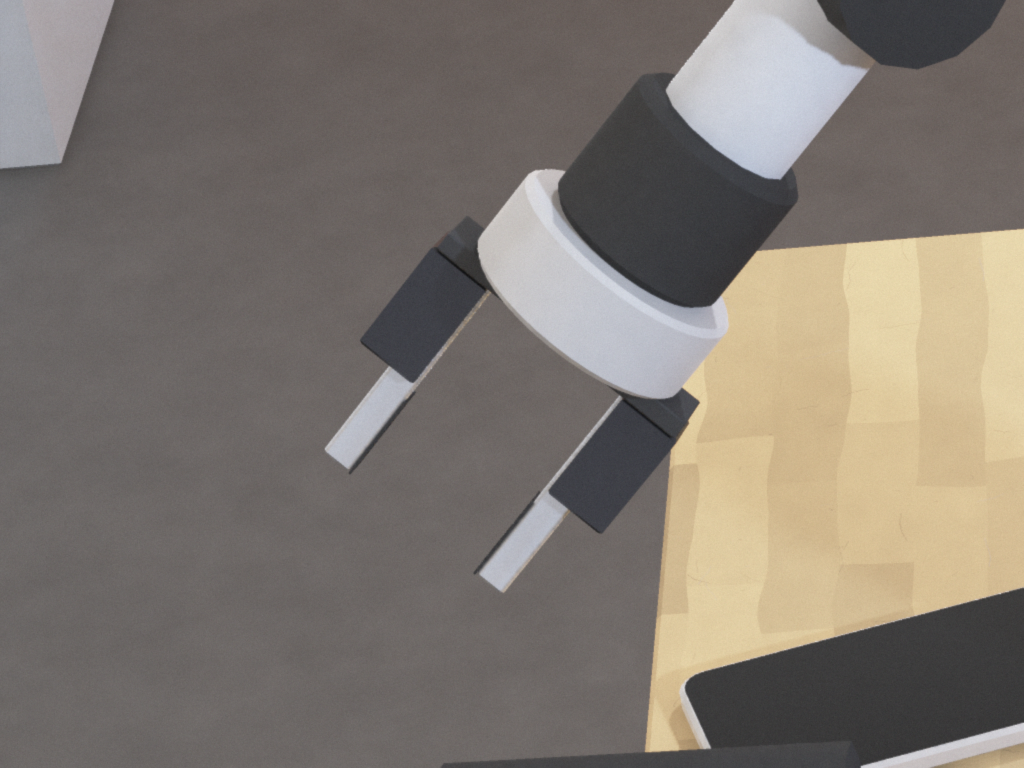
<question>Identify whichever of pixel <779, 693> and pixel <117, 647> lies farther from the camera. Use a full sentence.</question>
<answer>Between pixel <779, 693> and pixel <117, 647>, the greater distance from the camera belongs to pixel <117, 647>.</answer>
<question>Tell me how far into the scene pixel <566, 294> sits, measured from the camera. Roughly is fine. Use a full sentence.</question>
<answer>The distance from the camera to pixel <566, 294> is 1.2 m.</answer>
<question>Distance, pixel <32, 162> to pixel <837, 493>? Roughly is fine. Use a full sentence.</question>
<answer>Measured in 3D, the distance from pixel <32, 162> to pixel <837, 493> is 1.9 m.</answer>
<question>Looking at this photo, what's the depth of pixel <449, 102>? Roughly is fine. Use a full sentence.</question>
<answer>Looking through the camera, pixel <449, 102> is about 3.4 m away.</answer>
<question>Quick one: depth of pixel <837, 493>? Roughly is fine. Use a full sentence.</question>
<answer>The z-distance from the camera to pixel <837, 493> is 1.6 m.</answer>
<question>Pixel <779, 693> from pixel <566, 294>, distance? Roughly is fine. Tell me briefly.</question>
<answer>Straight-line distance, pixel <779, 693> to pixel <566, 294>: 0.3 m.</answer>
